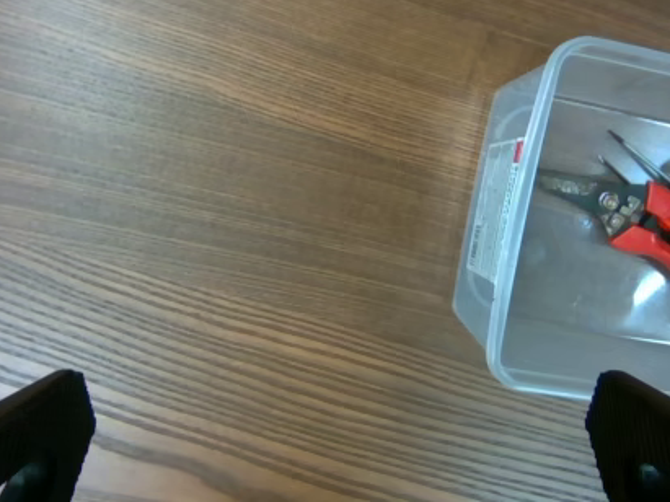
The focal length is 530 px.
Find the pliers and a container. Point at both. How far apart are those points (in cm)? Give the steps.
Pliers: at (657, 224), depth ≈ 35.7 cm
Container: at (574, 308), depth ≈ 37.9 cm
Difference across the image ≈ 7.8 cm
Depth difference = 37.9 − 35.7 = 2.2 cm
Straight-line distance = √(difference across the image² + depth difference²) = √(7.8² + 2.2²) = 8.1 cm
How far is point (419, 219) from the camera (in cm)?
36.0
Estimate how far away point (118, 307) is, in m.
0.343
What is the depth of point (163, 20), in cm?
33.2
